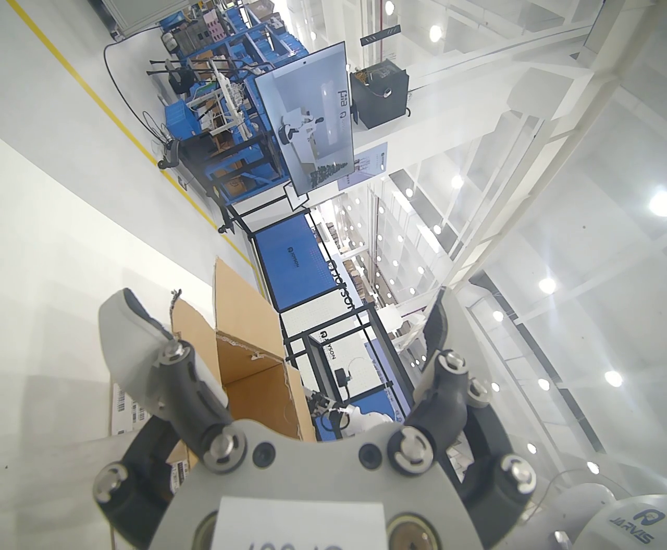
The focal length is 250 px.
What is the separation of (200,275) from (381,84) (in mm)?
3320

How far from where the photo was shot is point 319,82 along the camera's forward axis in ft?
7.110

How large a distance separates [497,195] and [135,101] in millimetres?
7414

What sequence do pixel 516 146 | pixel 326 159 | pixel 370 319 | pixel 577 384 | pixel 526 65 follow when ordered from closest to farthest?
pixel 370 319
pixel 326 159
pixel 526 65
pixel 516 146
pixel 577 384

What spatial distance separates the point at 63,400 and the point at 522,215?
880.5 centimetres

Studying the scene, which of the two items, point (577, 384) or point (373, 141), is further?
point (577, 384)

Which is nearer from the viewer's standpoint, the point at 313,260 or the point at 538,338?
the point at 313,260

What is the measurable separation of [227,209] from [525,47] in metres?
5.372

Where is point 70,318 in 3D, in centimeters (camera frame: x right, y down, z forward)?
(-31.6, 4.9, 29.8)

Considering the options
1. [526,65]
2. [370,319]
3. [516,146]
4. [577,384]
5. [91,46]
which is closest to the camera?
[370,319]

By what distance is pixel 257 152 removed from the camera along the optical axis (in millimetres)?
2867

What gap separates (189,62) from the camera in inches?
133.18

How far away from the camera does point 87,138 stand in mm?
1383

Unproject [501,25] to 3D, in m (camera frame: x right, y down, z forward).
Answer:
(4.423, -6.146, 5.359)

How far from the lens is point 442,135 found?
12.907 feet

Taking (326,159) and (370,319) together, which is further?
(326,159)

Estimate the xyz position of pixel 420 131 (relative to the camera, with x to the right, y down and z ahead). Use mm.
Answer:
(1554, -2259, 3719)

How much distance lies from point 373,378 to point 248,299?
3004 mm

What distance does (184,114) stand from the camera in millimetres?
2687

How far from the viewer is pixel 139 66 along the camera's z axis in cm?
253.2

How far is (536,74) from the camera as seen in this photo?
136.75 inches

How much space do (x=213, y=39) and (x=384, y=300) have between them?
25.436 ft

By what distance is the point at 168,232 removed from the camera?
1.899 metres
